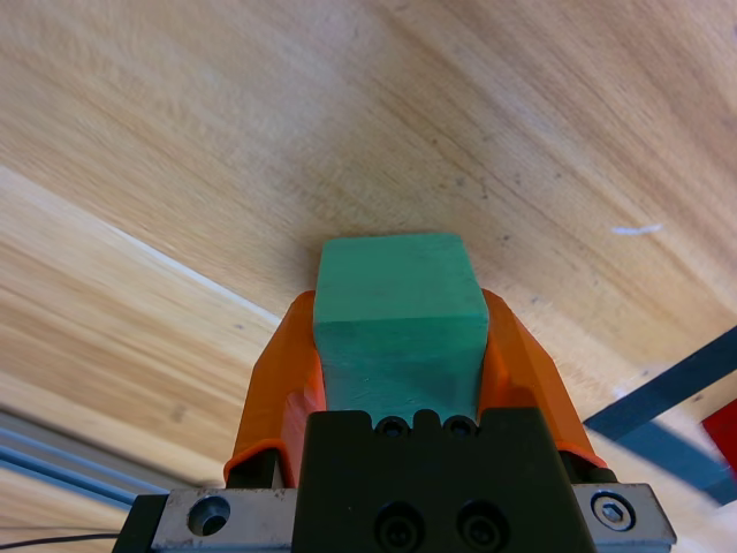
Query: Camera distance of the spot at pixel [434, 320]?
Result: 10.5 cm or so.
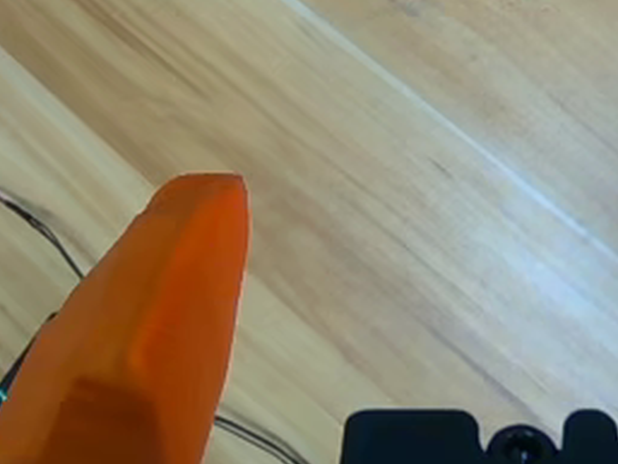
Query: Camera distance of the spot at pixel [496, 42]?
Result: 31.8 cm or so.
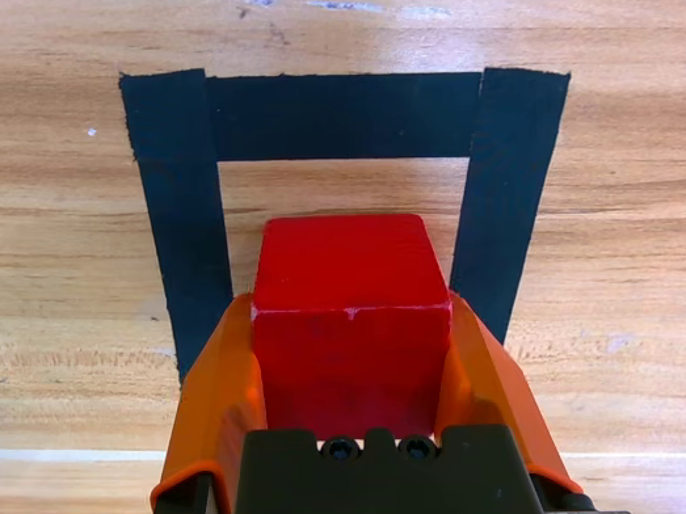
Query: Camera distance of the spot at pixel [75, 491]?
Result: 19.2 cm or so.
